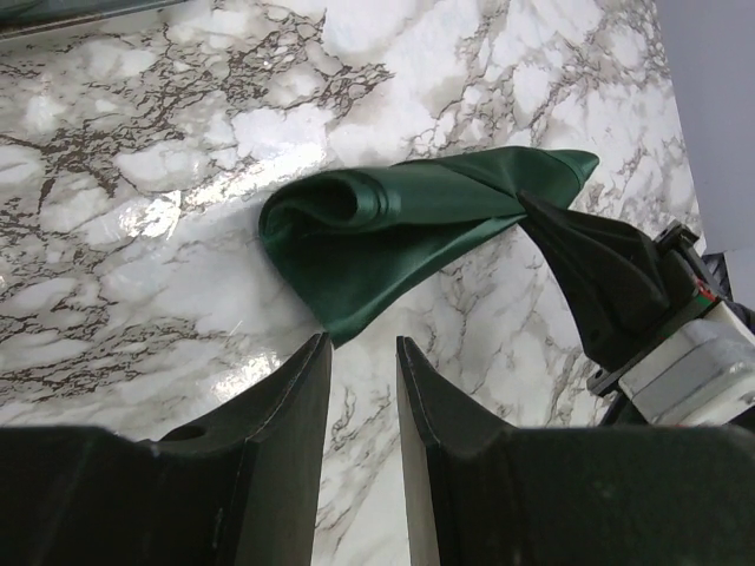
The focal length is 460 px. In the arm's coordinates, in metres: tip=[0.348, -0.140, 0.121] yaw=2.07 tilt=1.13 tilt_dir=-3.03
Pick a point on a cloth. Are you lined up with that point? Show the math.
Cloth: pixel (433, 217)
Going straight down, the gripper lands at: (235, 345)
Gap right in the image: about 0.078 m
Gap up in the image: about 0.066 m
Image right, in the arm's axes = (cos(yaw), sin(yaw)) = (cos(2.07), sin(2.07)) = (-0.479, 0.878)
Image up, in the arm's axes = (-sin(yaw), cos(yaw)) = (-0.878, -0.479)
Move = gap right * image right + gap up * image up = 0.078 * (-0.479, 0.878) + 0.066 * (-0.878, -0.479) = (-0.095, 0.037) m
Target = tip + move = (0.348, -0.140) + (-0.095, 0.037) = (0.253, -0.103) m
Distance to move = sqrt((-0.095)^2 + 0.037^2) = 0.102 m
Lined up (within 0.02 m)? 0.102 >= 0.02, so no
